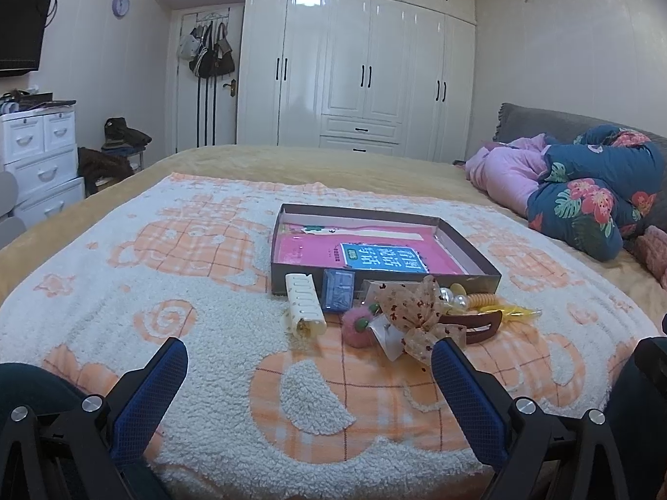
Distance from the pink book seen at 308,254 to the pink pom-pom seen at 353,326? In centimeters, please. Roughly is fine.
19 cm.
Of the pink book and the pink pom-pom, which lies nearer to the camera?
The pink pom-pom.
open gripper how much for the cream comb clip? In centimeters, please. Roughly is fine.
3 cm.
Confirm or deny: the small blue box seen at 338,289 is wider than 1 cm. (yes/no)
Yes.
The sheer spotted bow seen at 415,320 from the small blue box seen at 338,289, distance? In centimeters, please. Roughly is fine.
9 cm.
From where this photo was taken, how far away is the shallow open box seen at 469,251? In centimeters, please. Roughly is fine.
43 cm.
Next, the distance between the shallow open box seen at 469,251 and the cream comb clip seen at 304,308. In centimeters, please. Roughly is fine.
32 cm.
